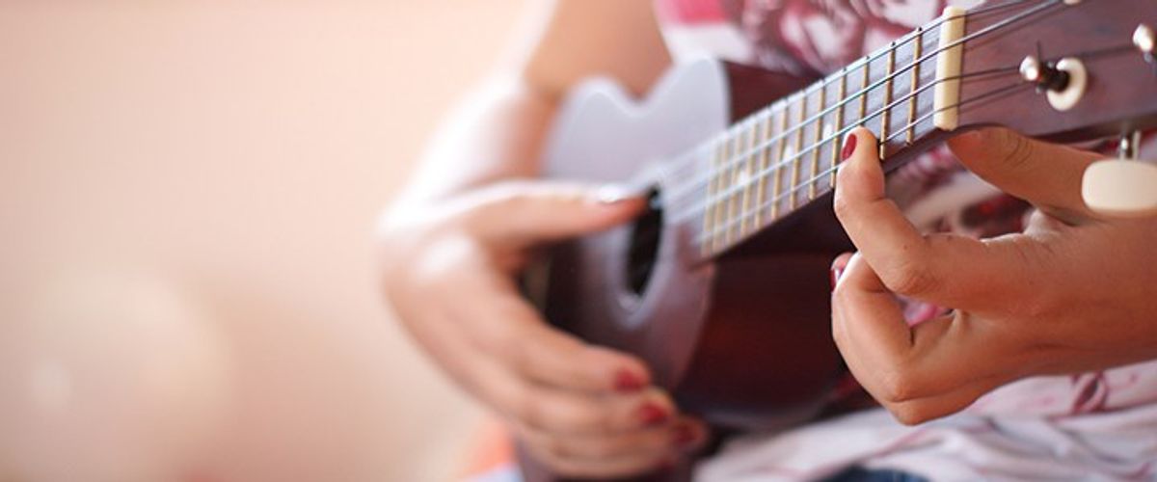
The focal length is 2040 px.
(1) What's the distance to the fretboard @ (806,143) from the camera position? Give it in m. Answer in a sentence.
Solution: In camera coordinates, the fretboard @ (806,143) has a depth of 0.979 meters.
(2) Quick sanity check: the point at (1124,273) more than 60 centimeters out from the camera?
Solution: yes
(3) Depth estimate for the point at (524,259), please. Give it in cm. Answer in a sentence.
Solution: Relative to the camera, the point at (524,259) sits at a depth of 138.0 centimeters.
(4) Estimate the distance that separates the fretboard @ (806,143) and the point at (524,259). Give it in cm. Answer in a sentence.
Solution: The fretboard @ (806,143) and the point at (524,259) are 43.0 centimeters apart.
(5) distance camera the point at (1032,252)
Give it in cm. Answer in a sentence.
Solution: The z-distance from the camera to the point at (1032,252) is 85.3 centimeters.
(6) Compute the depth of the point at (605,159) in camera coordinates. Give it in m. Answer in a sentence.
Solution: The estimated depth of the point at (605,159) from the camera is 1.355 meters.
